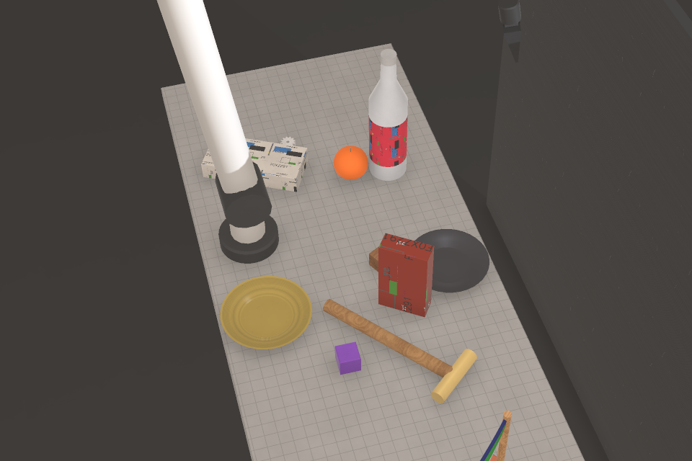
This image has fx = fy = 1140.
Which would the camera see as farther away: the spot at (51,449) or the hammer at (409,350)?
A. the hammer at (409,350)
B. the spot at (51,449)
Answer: B. the spot at (51,449)
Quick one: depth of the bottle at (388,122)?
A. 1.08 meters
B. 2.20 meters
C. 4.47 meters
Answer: B. 2.20 meters
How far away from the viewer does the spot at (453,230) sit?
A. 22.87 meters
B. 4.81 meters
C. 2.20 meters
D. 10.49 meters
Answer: C. 2.20 meters
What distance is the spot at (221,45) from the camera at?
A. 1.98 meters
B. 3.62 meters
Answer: B. 3.62 meters
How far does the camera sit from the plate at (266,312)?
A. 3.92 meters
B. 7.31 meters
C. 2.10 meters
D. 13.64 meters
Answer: C. 2.10 meters
